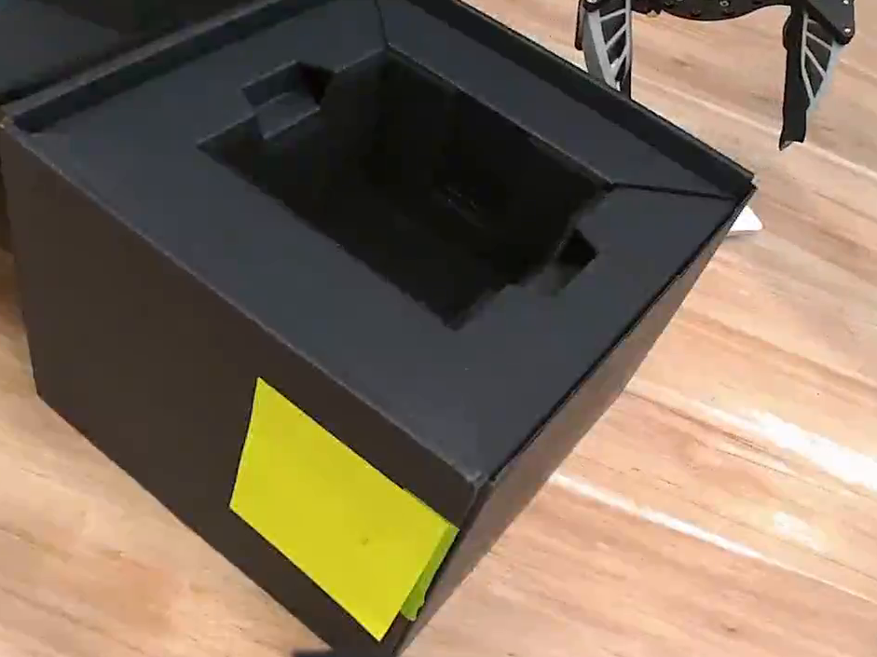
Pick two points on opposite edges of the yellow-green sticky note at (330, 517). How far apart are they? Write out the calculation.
Real size ≈ 8.2 cm
Endpoints: (242, 450), (425, 590)
Size in the image = sqrt((425 - 242)^2 + (590 - 450)^2) = 230 px
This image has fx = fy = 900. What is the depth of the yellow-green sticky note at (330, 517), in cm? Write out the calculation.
Depth = focal length * real size / size in the image = 900 * 8.2 / 230 = 32.1 cm
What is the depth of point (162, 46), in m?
0.351
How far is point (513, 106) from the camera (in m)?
0.386
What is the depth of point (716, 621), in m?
0.425
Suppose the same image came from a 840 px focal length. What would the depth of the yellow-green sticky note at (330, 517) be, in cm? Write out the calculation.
Depth = focal length * real size / size in the image = 840 * 8.2 / 230 = 29.9 cm
